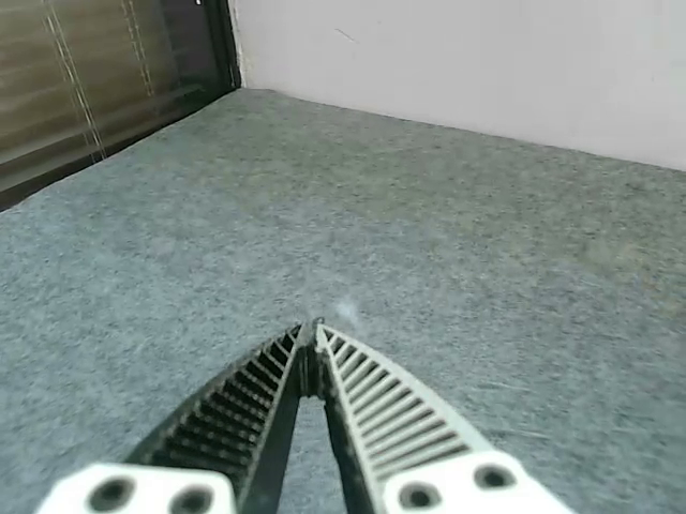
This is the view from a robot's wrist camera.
* **the pale wall seen at 482,63 depth value:** 43.3cm
* **camera-to-slatted blind seen at 86,76 distance:** 48.9cm
* **camera range to the point at 142,179:** 42.1cm
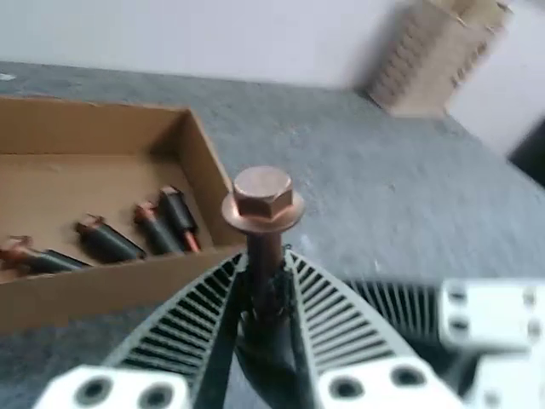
* **the copper-coloured bolt seen at 263,200 depth value:** 8.7cm
* **camera-to-point at 478,130 distance:** 85.0cm
* **camera range to the point at 332,321:** 9.3cm
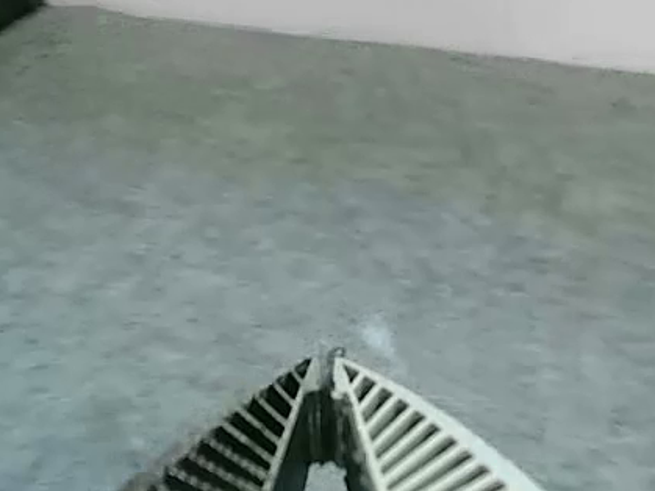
* **the point at 286,88 depth value:** 42.6cm
* **camera-to-point at 460,107 distance:** 38.7cm
* **camera range to the point at 425,419:** 10.6cm
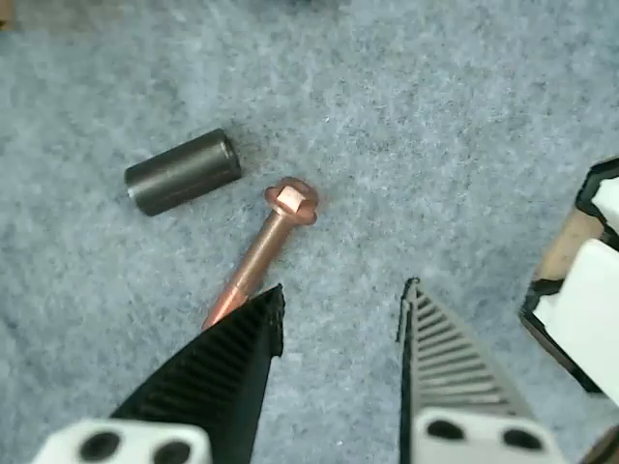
* **the copper bolt seen at 262,253 depth value:** 16.3cm
* **camera-to-point at 181,357 distance:** 9.7cm
* **camera range to the loose dark sleeve seen at 182,173:** 13.8cm
